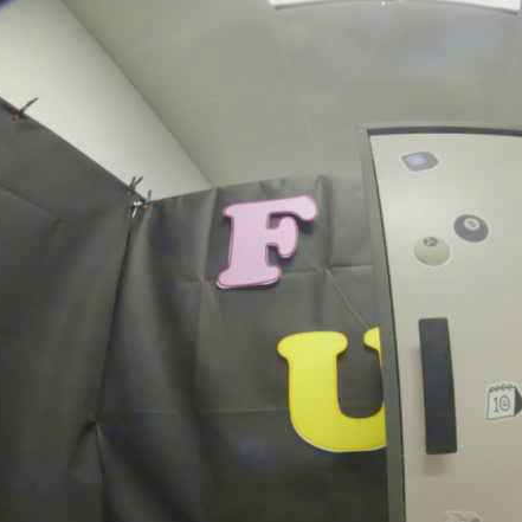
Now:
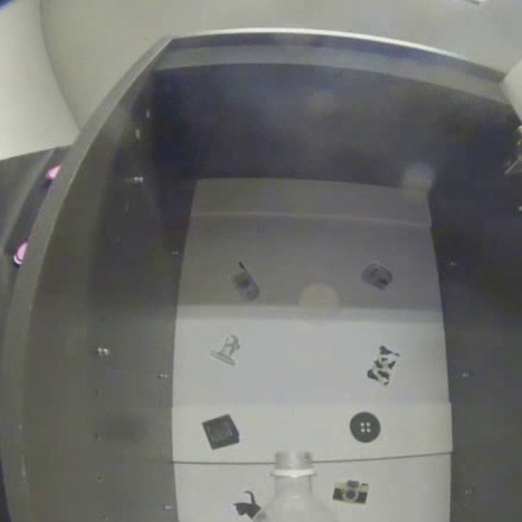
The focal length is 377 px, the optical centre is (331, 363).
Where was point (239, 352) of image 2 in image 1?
hidden
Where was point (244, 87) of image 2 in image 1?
hidden
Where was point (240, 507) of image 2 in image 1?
hidden
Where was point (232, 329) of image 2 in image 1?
hidden
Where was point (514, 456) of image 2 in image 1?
out of view
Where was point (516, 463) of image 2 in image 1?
out of view
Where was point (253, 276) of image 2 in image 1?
hidden
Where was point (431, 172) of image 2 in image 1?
out of view
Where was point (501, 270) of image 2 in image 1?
out of view
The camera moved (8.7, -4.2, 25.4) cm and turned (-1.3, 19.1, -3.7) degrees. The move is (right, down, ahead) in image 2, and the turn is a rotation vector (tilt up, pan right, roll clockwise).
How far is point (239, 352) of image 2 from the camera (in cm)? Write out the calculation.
In image 1: hidden, so can't triangulate
Estimated depth ≈ 46.6 cm
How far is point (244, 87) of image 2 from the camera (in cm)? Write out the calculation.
In image 1: hidden, so can't triangulate
Estimated depth ≈ 29.0 cm
